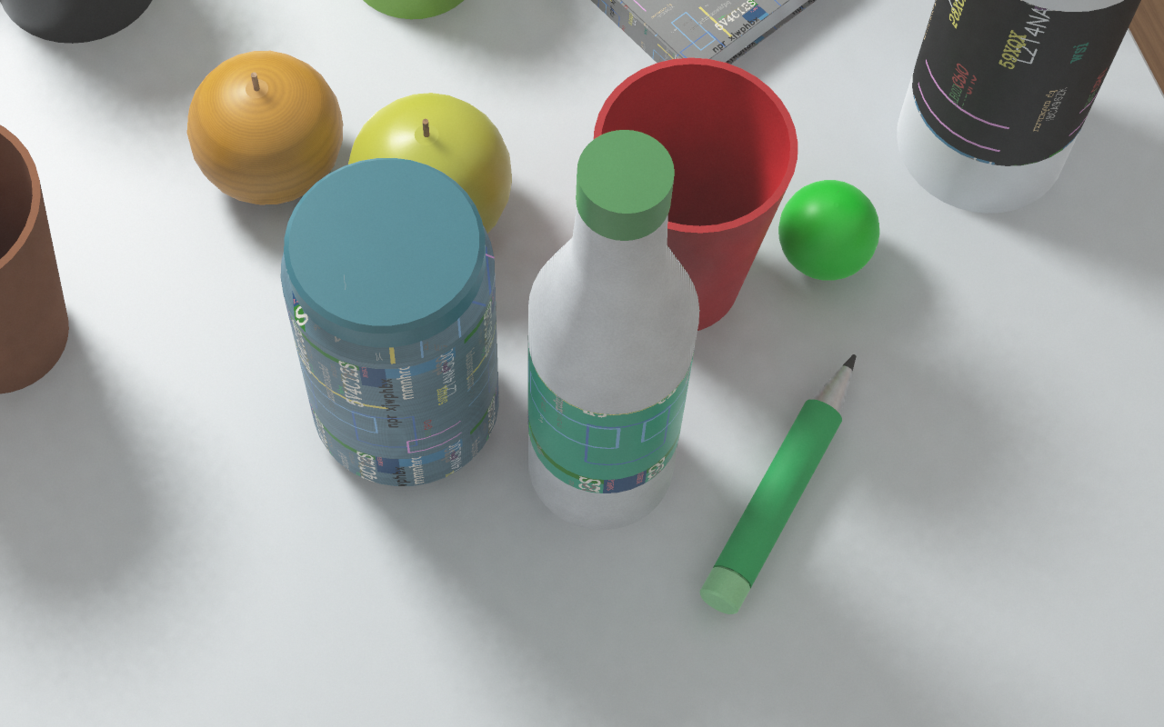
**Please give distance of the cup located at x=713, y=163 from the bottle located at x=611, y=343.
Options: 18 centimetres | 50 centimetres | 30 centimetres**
18 centimetres

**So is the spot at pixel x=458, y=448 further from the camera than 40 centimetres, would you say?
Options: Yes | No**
Yes

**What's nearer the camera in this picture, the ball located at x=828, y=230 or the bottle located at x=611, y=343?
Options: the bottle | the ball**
the bottle

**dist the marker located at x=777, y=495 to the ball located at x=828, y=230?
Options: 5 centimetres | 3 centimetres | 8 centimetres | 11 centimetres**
11 centimetres

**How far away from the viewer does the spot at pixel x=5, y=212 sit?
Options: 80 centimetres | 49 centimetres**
80 centimetres

